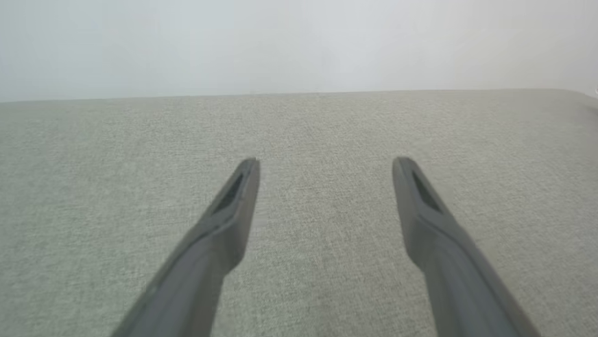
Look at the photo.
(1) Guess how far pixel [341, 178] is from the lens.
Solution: around 0.243 m
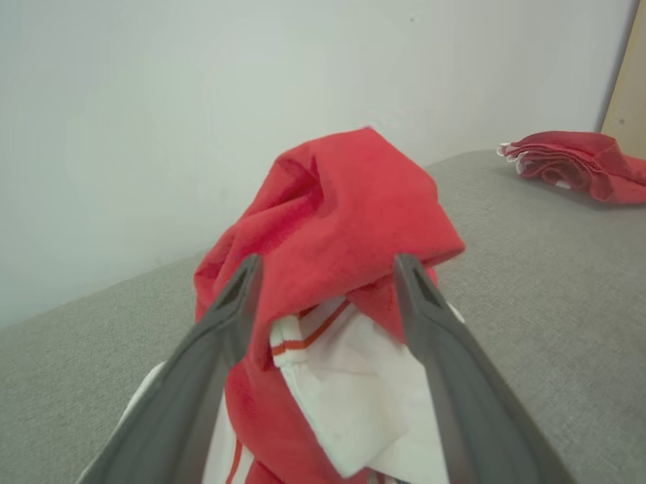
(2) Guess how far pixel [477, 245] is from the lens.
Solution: around 0.303 m
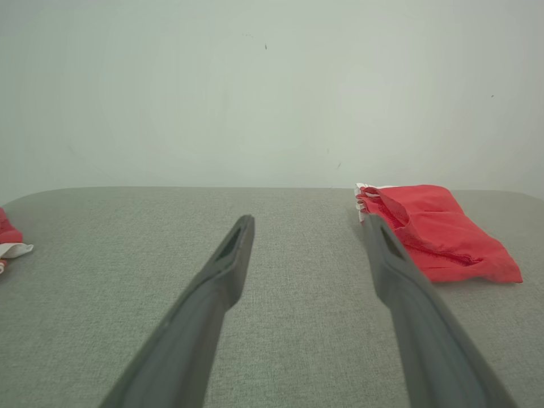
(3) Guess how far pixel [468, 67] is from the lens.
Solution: around 0.600 m
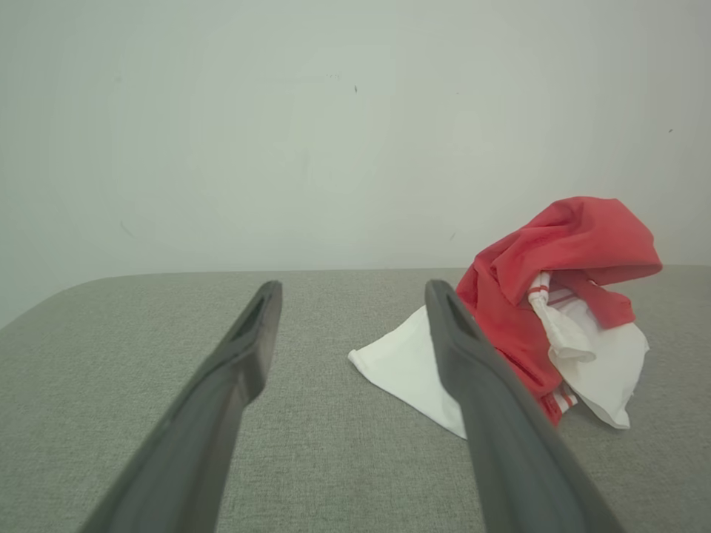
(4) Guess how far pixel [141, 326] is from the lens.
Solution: around 0.366 m
